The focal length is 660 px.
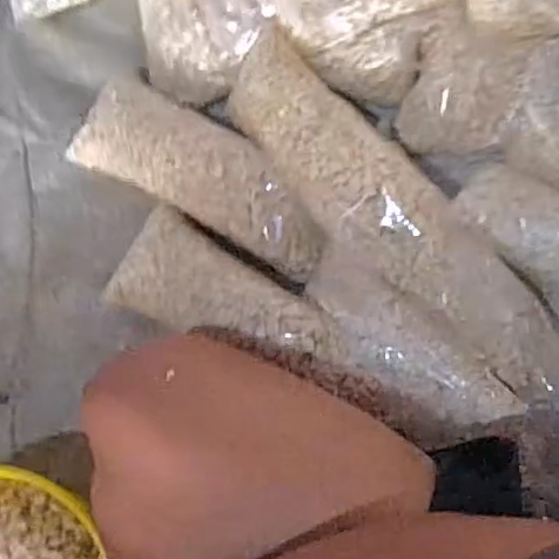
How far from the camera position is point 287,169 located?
0.538 m

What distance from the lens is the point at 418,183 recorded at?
0.492 m

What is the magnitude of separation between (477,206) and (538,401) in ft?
0.533

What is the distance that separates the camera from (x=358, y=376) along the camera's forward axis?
50.6 centimetres

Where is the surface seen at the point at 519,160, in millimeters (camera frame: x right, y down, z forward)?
(191, -94, 508)

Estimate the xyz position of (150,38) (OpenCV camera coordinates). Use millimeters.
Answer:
(-101, -201, 618)

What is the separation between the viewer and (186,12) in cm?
59.6

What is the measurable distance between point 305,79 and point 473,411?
0.294 m

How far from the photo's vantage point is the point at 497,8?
1.678 feet

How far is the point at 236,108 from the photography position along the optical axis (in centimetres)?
59.5

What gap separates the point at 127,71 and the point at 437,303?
353 mm

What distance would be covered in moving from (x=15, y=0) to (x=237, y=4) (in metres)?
0.222

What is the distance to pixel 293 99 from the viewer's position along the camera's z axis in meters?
0.543

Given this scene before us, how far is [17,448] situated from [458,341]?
38.9cm

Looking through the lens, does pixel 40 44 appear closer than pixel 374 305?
No

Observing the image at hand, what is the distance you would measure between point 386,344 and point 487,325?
8.0 cm

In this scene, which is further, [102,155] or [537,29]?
[102,155]

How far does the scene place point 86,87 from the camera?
65.3 cm

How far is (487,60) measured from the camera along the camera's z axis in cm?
52.1

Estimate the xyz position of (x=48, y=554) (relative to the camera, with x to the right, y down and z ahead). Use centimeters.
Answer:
(-15.9, 19.7, 49.2)
